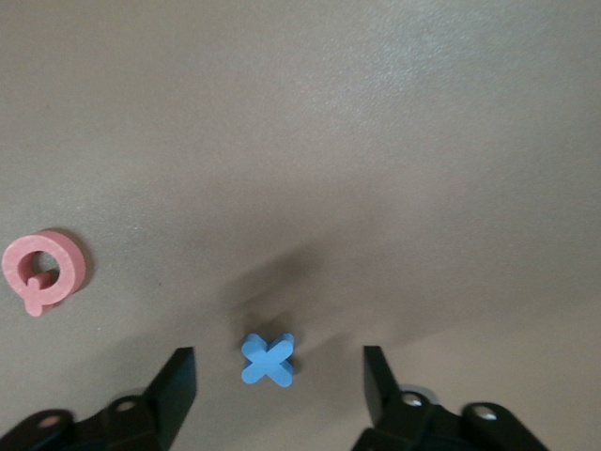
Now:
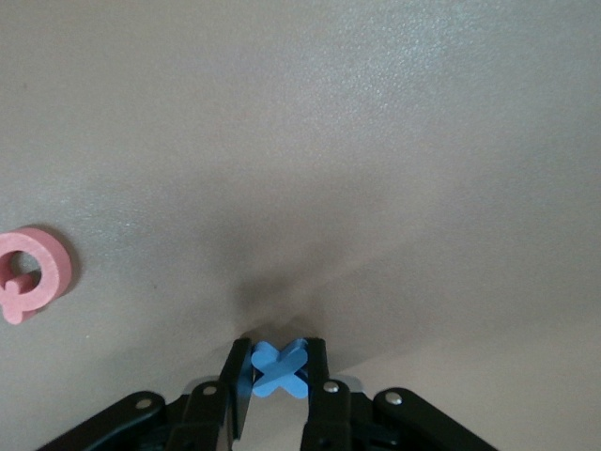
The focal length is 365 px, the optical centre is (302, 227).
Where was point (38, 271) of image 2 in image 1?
[56, 269]
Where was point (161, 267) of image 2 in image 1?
[165, 266]
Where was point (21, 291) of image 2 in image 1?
[41, 287]
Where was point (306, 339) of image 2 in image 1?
[293, 333]
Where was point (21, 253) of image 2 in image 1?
[41, 253]
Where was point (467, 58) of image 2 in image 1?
[436, 81]
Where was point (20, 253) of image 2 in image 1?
[40, 253]
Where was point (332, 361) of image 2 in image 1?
[319, 352]
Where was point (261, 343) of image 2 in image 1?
[251, 335]
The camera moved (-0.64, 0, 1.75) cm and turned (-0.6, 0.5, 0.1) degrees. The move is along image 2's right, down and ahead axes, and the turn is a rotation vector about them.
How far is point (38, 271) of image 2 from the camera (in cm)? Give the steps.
Match in image 1: (56, 269)
Lens distortion: small
Without the rotation = (56, 269) rotated by (0.6, -0.5, -0.1) degrees = (52, 266)
Disparity in x = 52 - 38 = 14 px
Pixels from centre = 52 - 302 = -250 px
Depth = (focal length × move right - pixels from centre × move ahead) / disparity = (365 × (-0.64) - (-250) × 1.75) / 14 = (-233.6 - (-437.5)) / 14 = 203.9 / 14 = 14.6 cm
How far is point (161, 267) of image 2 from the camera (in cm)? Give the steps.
Match in image 1: (165, 266)
Lens distortion: small
Without the rotation = (165, 266) rotated by (0.6, -0.5, -0.1) degrees = (162, 263)
Disparity in y = 263 - 267 = -4 px, too small to triangulate
Estimated depth ≈ 15.1 cm
